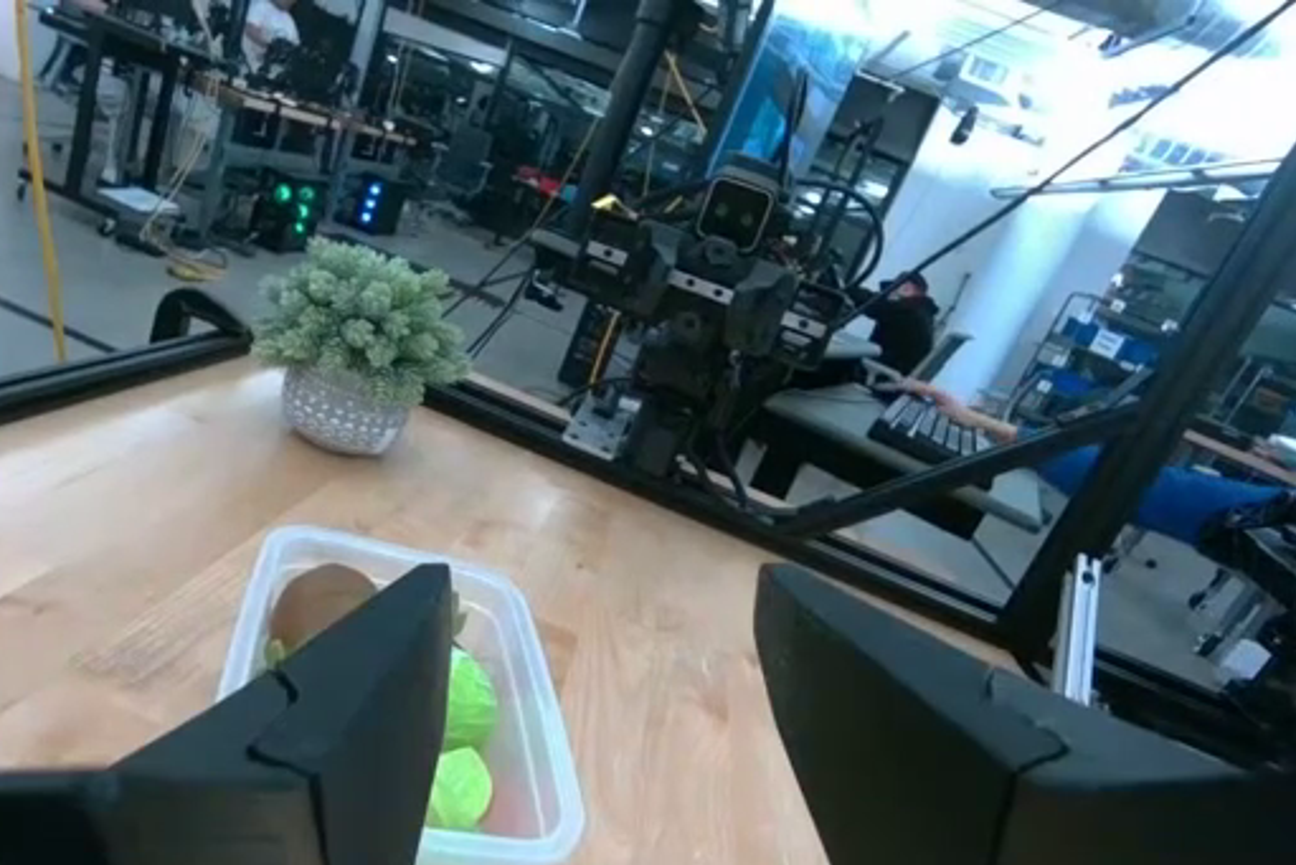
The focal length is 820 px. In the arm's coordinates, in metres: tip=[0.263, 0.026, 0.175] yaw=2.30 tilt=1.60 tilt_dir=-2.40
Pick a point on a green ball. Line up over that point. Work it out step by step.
Green ball: at (460, 795)
Going straight down, the gripper lands: below the picture
Gap right in the picture ≈ 0.014 m
Gap up in the picture ≈ 0.128 m
Picture right, in the arm's axes = (cos(yaw), sin(yaw)) = (cos(2.30), sin(2.30)) = (-0.666, 0.746)
Picture up, in the arm's axes = (-sin(yaw), cos(yaw)) = (-0.746, -0.666)
Move = gap right × picture right + gap up × picture up = 0.014 × (-0.666, 0.746) + 0.128 × (-0.746, -0.666) = (-0.105, -0.075) m
New position = tip + move = (0.263, 0.026) + (-0.105, -0.075) = (0.158, -0.049) m
Length of the move = √((-0.105)² + (-0.075)²) = 0.129 m
Lined up to begin with (within 0.02 m)? 0.129 ≥ 0.02, so no
